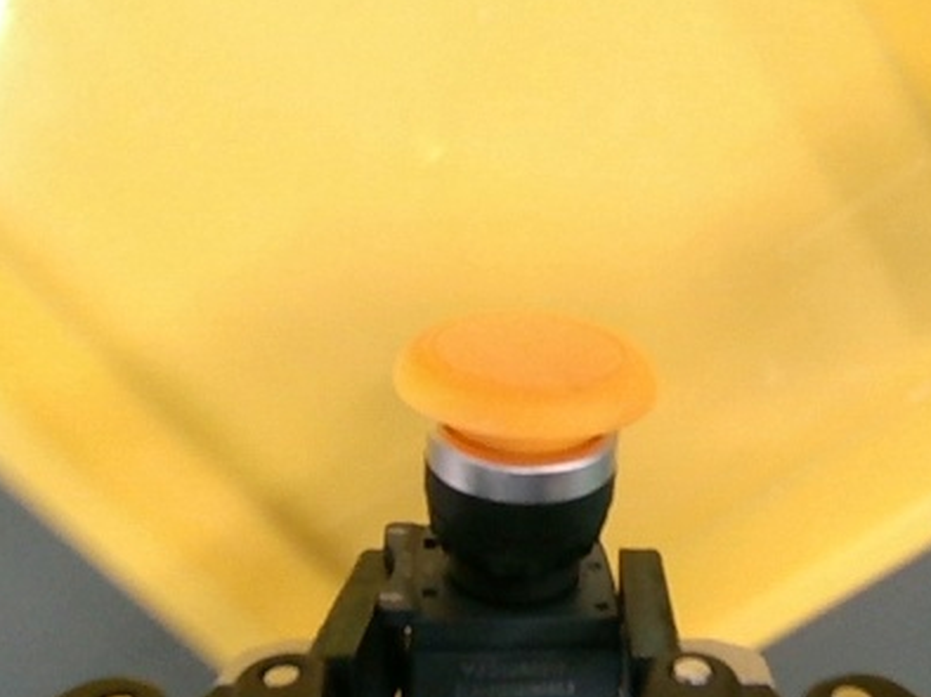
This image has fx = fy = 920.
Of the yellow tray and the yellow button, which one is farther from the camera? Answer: The yellow tray.
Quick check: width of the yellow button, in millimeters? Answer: About 38 millimeters.
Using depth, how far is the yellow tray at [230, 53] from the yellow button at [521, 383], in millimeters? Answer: About 138 millimeters.
